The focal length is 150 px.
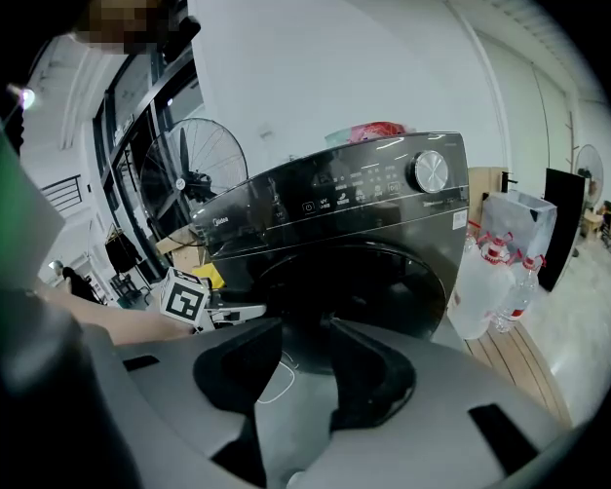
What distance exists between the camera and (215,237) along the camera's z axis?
298 mm

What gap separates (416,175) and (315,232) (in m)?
0.176

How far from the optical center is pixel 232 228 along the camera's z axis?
0.274 metres

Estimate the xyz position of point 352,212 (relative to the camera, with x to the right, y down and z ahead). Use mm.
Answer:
(71, -48, 216)

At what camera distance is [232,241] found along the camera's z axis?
289 millimetres

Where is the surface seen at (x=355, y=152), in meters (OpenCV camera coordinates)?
(0.069, -0.129, 0.182)

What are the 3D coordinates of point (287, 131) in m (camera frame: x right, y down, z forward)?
(-0.107, -0.693, 0.770)

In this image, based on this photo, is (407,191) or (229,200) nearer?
(407,191)

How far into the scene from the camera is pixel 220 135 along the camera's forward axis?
2.059 feet

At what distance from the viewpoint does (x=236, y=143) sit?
64.6 centimetres

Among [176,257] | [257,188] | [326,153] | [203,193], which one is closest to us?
[326,153]

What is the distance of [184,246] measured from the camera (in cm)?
106.2

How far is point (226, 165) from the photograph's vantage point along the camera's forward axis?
698 mm

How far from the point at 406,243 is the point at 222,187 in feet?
2.922

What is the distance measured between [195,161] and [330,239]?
3.105 ft

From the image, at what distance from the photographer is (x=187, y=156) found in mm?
621

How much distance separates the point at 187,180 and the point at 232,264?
2.315ft

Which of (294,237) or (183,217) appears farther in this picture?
(183,217)

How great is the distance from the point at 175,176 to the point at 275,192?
34.25 inches

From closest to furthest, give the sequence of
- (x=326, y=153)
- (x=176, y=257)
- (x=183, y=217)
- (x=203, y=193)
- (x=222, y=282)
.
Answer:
(x=326, y=153), (x=222, y=282), (x=203, y=193), (x=176, y=257), (x=183, y=217)

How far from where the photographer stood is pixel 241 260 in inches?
12.10

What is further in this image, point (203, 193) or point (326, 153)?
point (203, 193)

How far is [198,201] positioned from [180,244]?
0.507 meters
